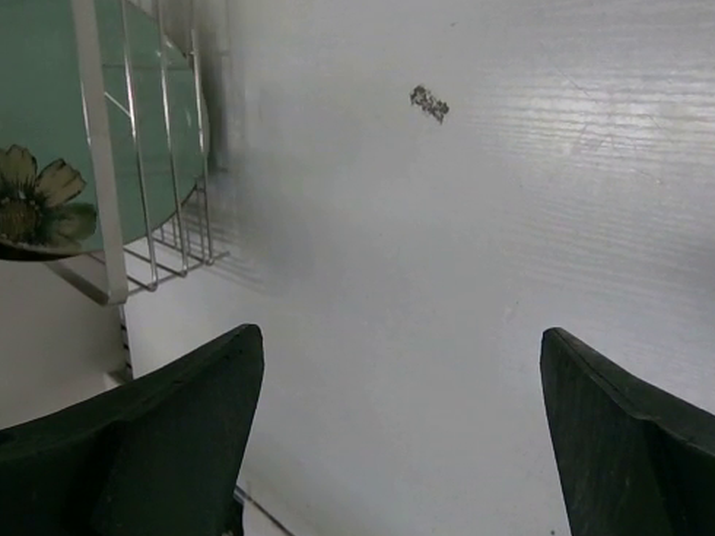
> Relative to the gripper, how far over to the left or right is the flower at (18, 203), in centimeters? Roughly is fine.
30cm left
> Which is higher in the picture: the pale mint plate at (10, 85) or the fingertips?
the pale mint plate at (10, 85)
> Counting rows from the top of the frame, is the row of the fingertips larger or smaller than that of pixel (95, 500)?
smaller
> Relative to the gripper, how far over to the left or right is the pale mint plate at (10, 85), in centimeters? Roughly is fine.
29cm left
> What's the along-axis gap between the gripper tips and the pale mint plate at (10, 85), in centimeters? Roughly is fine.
approx. 28cm
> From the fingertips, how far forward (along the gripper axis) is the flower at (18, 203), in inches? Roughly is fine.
approx. 9in
